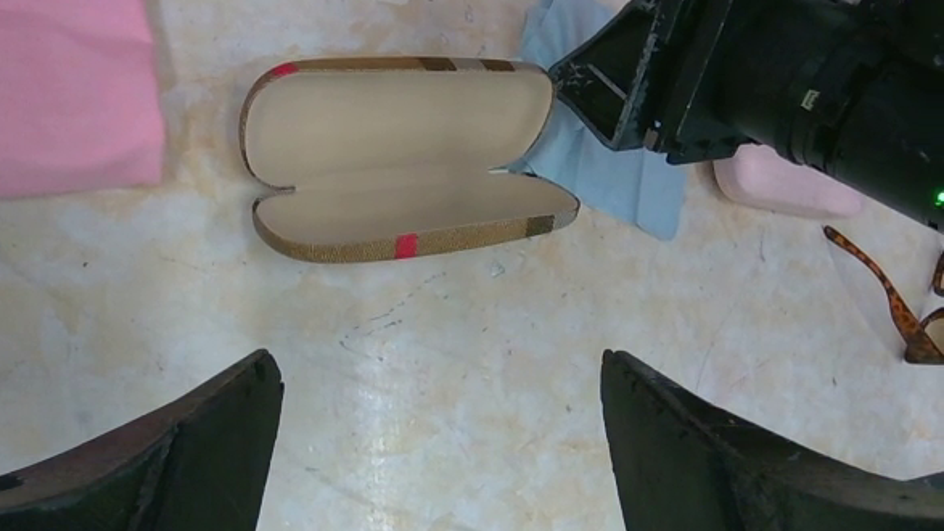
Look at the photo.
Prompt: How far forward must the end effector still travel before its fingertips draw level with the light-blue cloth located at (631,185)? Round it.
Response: Roughly 9 inches ahead of the tips.

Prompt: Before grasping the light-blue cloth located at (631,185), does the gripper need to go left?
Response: Nope.

